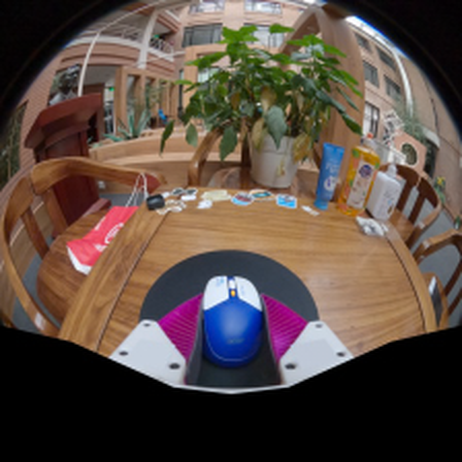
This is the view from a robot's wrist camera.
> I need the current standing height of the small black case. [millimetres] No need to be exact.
approximately 21 millimeters
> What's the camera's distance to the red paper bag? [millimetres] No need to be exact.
approximately 385 millimeters
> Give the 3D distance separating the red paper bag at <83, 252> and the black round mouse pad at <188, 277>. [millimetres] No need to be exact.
approximately 402 millimeters
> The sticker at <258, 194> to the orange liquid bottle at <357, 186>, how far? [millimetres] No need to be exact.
approximately 252 millimeters
